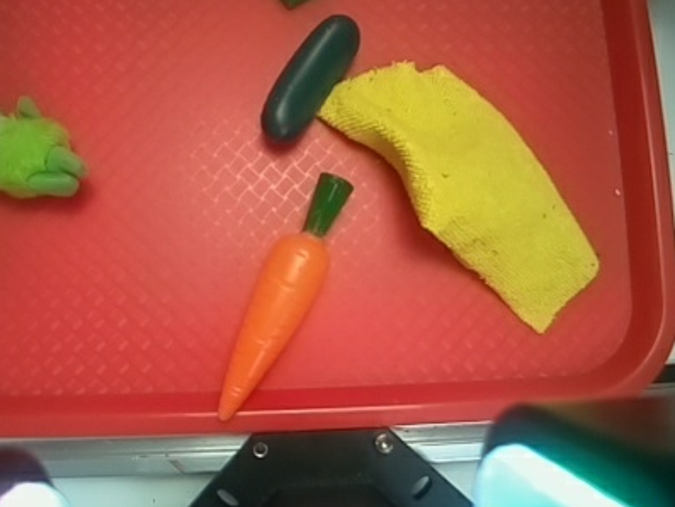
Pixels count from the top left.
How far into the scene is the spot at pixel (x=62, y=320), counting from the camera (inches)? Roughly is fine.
10 in
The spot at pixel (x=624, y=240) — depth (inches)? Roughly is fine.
12 in
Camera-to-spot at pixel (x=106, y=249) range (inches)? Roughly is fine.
11 in
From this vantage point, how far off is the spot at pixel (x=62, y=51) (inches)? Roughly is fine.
11 in
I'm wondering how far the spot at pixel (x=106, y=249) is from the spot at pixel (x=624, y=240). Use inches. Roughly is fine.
11 in
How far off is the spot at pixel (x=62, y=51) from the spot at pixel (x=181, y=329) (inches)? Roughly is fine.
6 in
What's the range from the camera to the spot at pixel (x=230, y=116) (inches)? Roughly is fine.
11 in
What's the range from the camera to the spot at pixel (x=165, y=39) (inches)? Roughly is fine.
11 in
